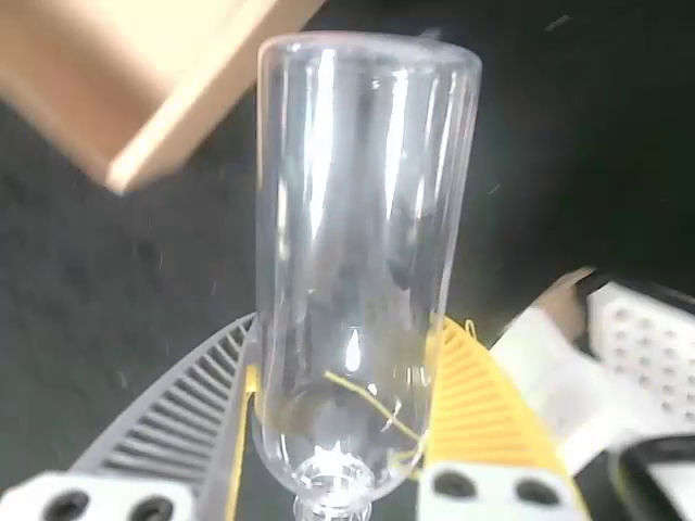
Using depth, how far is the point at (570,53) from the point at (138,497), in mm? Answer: Estimated: 204mm.
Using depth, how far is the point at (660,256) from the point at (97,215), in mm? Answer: Estimated: 264mm.
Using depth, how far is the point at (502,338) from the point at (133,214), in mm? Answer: Estimated: 190mm.
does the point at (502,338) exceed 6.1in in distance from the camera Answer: Yes.
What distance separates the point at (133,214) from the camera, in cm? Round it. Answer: Approximately 25cm.
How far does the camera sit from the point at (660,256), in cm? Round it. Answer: The depth is 21cm.
